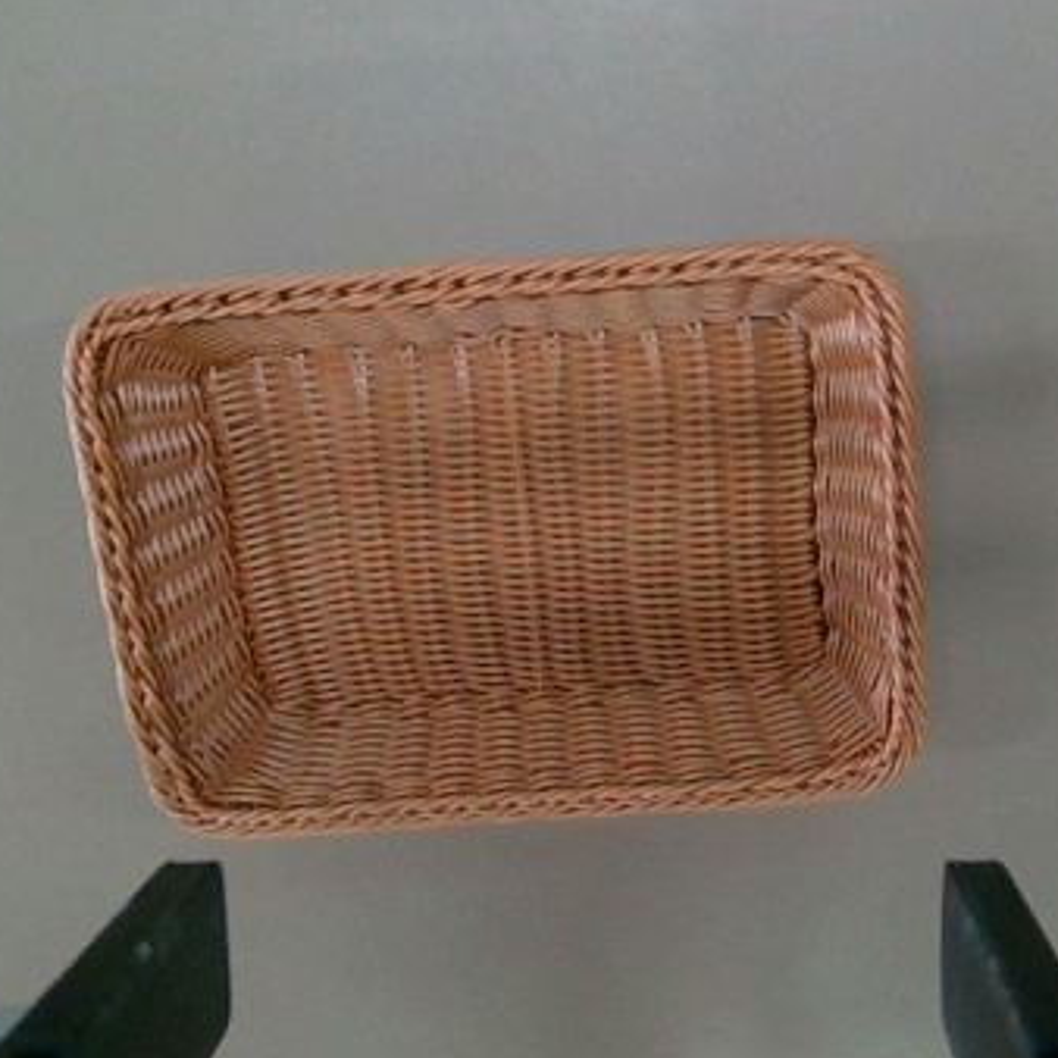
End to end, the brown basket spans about 13.4 inches.
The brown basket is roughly 9.4 inches across.
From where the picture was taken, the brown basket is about 22.2 inches away.
